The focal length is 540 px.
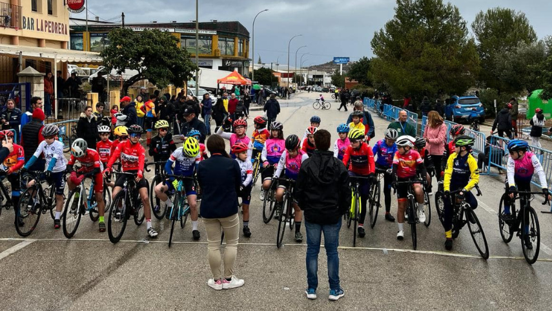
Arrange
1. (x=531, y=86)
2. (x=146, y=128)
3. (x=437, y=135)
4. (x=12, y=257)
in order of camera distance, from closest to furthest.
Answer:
(x=12, y=257) < (x=437, y=135) < (x=146, y=128) < (x=531, y=86)

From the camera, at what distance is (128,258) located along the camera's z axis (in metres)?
7.35

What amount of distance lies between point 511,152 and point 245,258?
418cm

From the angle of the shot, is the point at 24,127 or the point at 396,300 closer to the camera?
the point at 396,300

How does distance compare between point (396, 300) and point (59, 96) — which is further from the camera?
point (59, 96)

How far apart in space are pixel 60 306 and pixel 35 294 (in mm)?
514

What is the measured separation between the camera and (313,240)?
584cm

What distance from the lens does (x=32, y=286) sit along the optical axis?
20.6ft

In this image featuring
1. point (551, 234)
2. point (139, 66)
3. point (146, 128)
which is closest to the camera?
point (551, 234)

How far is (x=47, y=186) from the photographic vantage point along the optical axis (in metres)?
11.9

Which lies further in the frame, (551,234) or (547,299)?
(551,234)

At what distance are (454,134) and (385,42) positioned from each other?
3436cm

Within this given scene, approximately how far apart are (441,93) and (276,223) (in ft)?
107

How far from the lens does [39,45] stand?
85.0 feet

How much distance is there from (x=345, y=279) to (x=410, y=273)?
3.00 ft

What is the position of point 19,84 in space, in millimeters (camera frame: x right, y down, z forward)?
(-8099, -2238, 16969)

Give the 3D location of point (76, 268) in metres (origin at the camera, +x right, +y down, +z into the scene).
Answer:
(-2.56, 1.45, 6.91)

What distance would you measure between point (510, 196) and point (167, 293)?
508 centimetres

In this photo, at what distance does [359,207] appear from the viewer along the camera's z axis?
8.50m

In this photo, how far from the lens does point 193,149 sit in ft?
25.6

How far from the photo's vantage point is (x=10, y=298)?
5.97 meters

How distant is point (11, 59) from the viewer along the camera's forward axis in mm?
24609

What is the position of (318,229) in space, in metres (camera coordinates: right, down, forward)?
(0.46, 0.80, 5.83)
